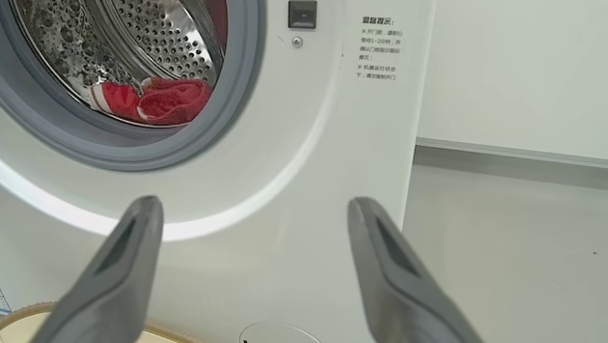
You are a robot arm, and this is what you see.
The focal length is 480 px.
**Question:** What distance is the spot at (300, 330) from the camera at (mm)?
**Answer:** 504 millimetres from the camera.

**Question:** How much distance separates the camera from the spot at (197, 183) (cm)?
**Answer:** That's 45.2 centimetres.

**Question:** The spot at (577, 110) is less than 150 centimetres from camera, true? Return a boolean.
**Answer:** true

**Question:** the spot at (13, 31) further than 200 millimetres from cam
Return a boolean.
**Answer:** true

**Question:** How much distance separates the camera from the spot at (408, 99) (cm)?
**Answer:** The camera is 35.4 centimetres from the spot at (408, 99).

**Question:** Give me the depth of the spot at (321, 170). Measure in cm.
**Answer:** 39.7 centimetres or so.

